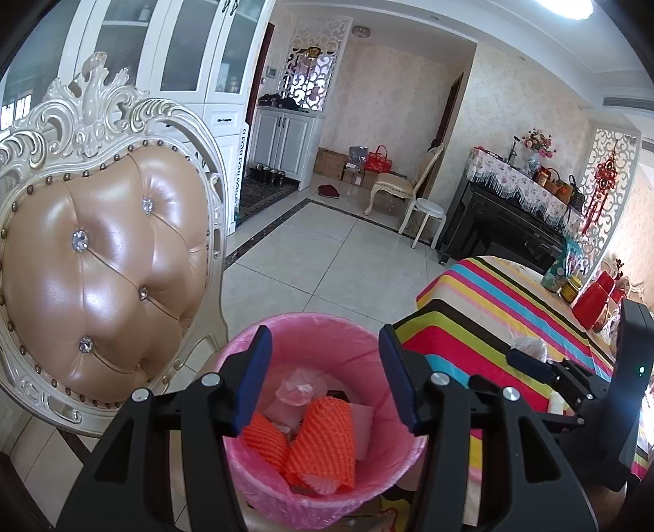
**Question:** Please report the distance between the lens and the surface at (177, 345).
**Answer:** around 1.3 feet

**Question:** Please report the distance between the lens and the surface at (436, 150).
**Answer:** around 8.0 feet

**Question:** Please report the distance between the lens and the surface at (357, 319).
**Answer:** around 4.9 feet

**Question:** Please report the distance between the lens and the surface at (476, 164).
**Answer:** around 6.3 feet

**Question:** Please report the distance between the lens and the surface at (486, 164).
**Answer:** around 6.2 feet

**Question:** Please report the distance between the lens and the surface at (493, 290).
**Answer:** around 1.9 feet

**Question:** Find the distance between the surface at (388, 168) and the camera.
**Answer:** around 11.9 feet

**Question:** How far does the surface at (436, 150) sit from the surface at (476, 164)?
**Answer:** around 2.1 feet

